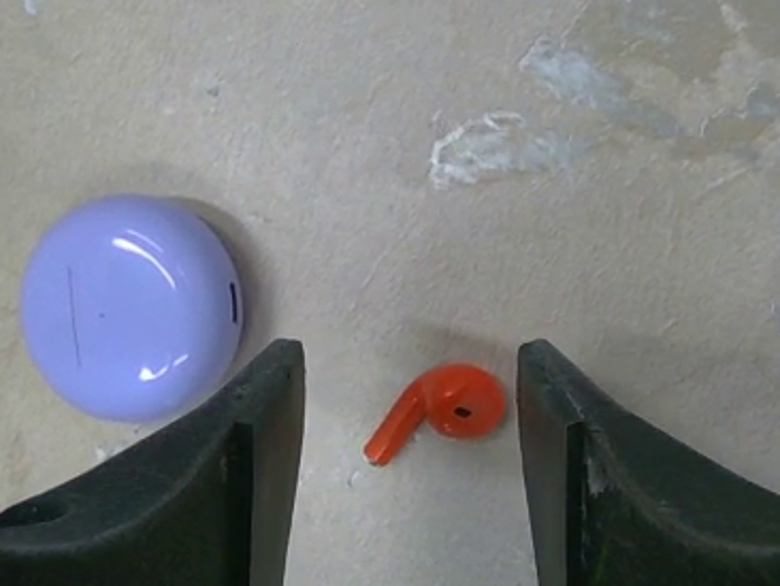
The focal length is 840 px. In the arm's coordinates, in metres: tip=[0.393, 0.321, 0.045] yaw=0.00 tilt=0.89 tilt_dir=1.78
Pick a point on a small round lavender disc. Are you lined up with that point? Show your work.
Small round lavender disc: pixel (131, 293)
Spot straight below the gripper: (445, 342)
Offset right in the image ≈ -0.061 m
Offset up in the image ≈ 0.011 m
Image right, in the arm's axes = (cos(yaw), sin(yaw)) = (cos(0.00), sin(0.00)) = (1.000, 0.000)
Image up, in the arm's axes = (-sin(yaw), cos(yaw)) = (0.000, 1.000)
Move = offset right * image right + offset up * image up = -0.061 * (1.000, 0.000) + 0.011 * (0.000, 1.000) = (-0.061, 0.011) m
New position = tip + move = (0.393, 0.321) + (-0.061, 0.011) = (0.332, 0.332) m
Distance to move = sqrt((-0.061)^2 + 0.011^2) = 0.062 m
Lined up (within 0.02 m)? 0.062 >= 0.02, so no
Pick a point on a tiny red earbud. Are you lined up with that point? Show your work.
Tiny red earbud: pixel (457, 397)
Spot straight below the gripper: (445, 342)
Offset right in the image ≈ 0.005 m
Offset up in the image ≈ -0.010 m
Image right, in the arm's axes = (cos(yaw), sin(yaw)) = (cos(0.00), sin(0.00)) = (1.000, 0.000)
Image up, in the arm's axes = (-sin(yaw), cos(yaw)) = (0.000, 1.000)
Move = offset right * image right + offset up * image up = 0.005 * (1.000, 0.000) + (-0.010) * (0.000, 1.000) = (0.005, -0.010) m
New position = tip + move = (0.393, 0.321) + (0.005, -0.010) = (0.398, 0.311) m
Distance to move = sqrt(0.005^2 + (-0.010)^2) = 0.011 m
Lined up (within 0.02 m)? 0.011 < 0.02, so yes
